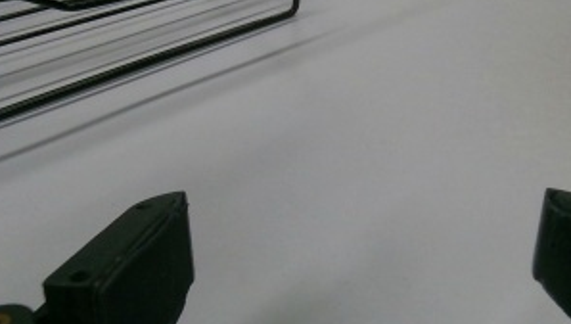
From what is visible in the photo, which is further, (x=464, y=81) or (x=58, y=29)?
(x=58, y=29)

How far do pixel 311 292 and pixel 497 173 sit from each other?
0.101 metres

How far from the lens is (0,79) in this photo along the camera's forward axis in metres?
0.219

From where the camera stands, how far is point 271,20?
0.255 meters

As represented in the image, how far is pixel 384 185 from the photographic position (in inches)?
6.88

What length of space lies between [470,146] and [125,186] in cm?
15.4

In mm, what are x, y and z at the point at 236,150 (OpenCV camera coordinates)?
(-21, -5, 188)

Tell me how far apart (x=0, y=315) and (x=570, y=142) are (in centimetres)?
22.4

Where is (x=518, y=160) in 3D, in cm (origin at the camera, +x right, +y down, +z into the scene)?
(10.8, -0.1, 18.4)

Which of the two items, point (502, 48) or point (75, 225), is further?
point (502, 48)

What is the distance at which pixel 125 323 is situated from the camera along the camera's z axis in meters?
0.069

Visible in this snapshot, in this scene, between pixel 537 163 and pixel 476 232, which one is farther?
pixel 537 163

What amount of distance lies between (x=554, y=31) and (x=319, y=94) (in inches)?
6.59

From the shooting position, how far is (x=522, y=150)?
188 millimetres

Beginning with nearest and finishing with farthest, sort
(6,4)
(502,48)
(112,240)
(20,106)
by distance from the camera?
(112,240) → (20,106) → (502,48) → (6,4)

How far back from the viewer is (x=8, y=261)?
15.3cm

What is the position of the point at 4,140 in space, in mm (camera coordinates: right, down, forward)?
(-122, -9, 192)

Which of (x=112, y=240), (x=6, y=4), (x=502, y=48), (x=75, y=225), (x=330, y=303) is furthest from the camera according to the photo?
(x=6, y=4)

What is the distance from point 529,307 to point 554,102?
0.124 m

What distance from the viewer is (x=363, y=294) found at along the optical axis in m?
0.142

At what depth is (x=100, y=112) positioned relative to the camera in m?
0.204

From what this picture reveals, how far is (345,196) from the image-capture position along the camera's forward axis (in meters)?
0.171

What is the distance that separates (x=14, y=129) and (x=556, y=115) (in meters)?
0.260
